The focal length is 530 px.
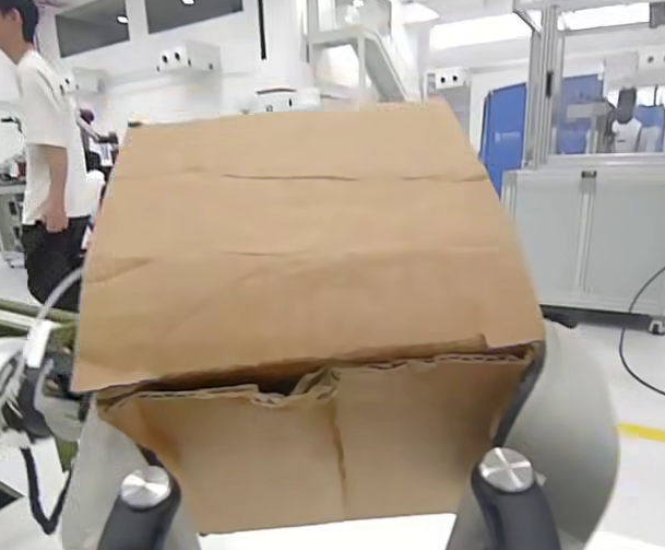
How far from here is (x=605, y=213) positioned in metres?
3.001

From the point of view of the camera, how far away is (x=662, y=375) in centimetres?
238.6

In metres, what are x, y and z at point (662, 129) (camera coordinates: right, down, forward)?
(1.871, -0.825, 3.104)

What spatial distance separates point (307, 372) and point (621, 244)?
130.54 inches

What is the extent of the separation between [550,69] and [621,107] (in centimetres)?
51.1

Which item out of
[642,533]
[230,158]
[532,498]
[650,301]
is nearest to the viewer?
[532,498]

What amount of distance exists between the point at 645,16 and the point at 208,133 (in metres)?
3.860

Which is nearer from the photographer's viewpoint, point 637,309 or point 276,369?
point 276,369

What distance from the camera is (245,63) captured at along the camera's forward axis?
666.3 centimetres

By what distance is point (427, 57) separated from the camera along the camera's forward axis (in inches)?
279.17

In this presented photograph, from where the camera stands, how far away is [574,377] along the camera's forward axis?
0.302ft

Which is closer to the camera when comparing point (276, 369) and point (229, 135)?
point (276, 369)

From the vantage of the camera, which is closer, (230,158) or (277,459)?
(277,459)

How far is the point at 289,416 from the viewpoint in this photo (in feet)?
0.317

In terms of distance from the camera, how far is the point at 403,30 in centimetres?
718.7

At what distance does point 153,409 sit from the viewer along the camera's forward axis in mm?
92

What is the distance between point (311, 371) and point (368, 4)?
763.4cm

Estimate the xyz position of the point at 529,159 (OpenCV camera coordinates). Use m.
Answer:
(1.169, -0.685, 3.328)

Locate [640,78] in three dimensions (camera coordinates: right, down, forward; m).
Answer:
(1.807, -1.156, 3.253)

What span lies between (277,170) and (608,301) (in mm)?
3367

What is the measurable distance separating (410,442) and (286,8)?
693.9 cm

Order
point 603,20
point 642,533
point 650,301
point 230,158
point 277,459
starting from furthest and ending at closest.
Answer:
point 603,20 > point 650,301 > point 642,533 > point 230,158 > point 277,459

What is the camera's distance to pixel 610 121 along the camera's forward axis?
329.6 cm
